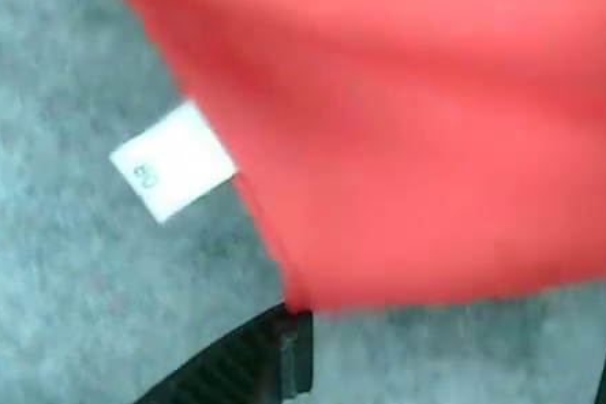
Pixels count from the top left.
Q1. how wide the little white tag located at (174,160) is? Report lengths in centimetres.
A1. 2.2

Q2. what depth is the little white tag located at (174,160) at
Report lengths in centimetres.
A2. 13.4

